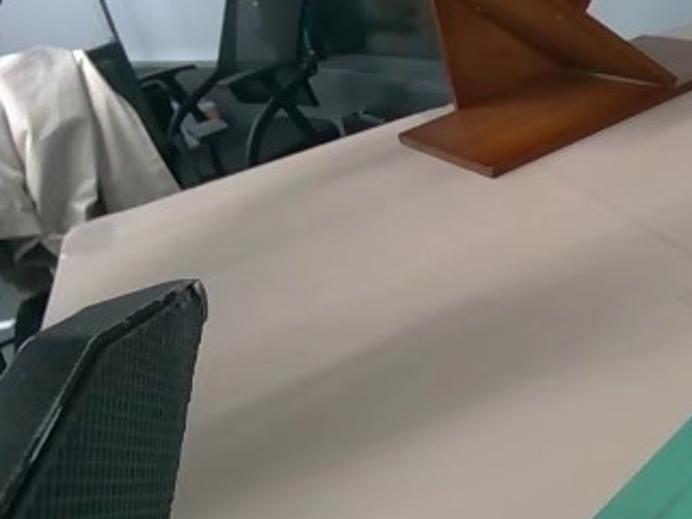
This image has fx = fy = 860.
Range to the spot at pixel x=18, y=424 (cm)?
approx. 6.9 cm
What's the depth to the spot at pixel x=550, y=409 (cm)?
approx. 36.4 cm
Let me know the depth of the spot at pixel x=128, y=314. I need it in cm.
approx. 8.5 cm
in the picture how much farther away the spot at pixel x=223, y=193 is than the spot at pixel x=478, y=364
I need it in cm.
approx. 39.0 cm
How far is the spot at pixel x=115, y=135 from where the picture was taken (cm)?
approx. 131.4 cm
Tell me the distance between the camera and the spot at pixel x=543, y=409. I need it in cm.
approx. 36.5 cm
